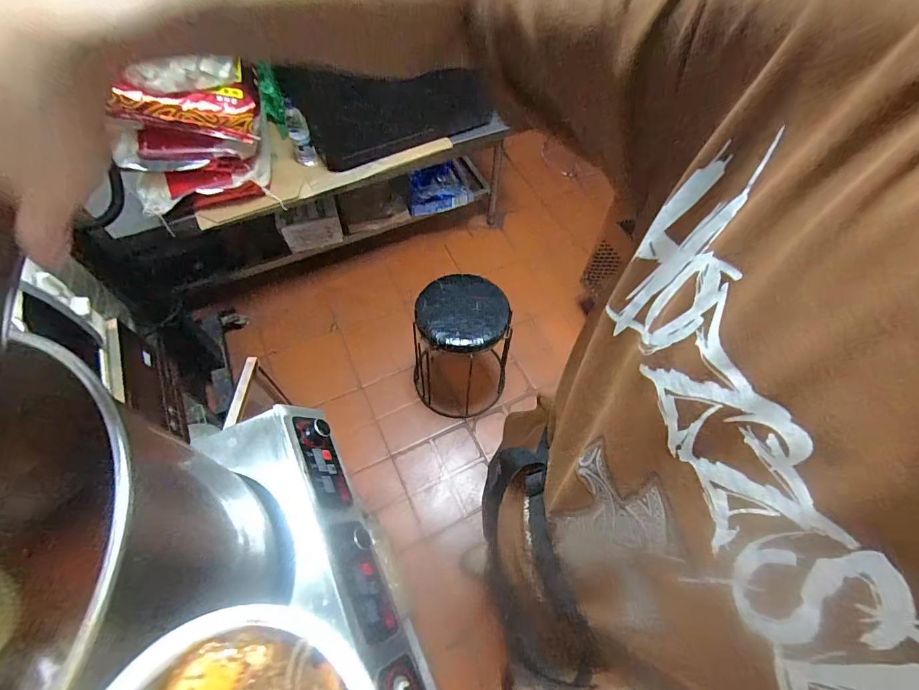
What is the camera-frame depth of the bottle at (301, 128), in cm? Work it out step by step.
Opposite edges: (287, 97), (309, 166)
Physical size parallel to the image plane ≈ 23.4 cm
Size in the image = √((309 - 287)² + (166 - 97)²) = 72 px
Focal length ≈ 420 px
Distance from the camera = focal length · physical size / size in the image = 420 · 23.4 / 72 = 136.5 cm
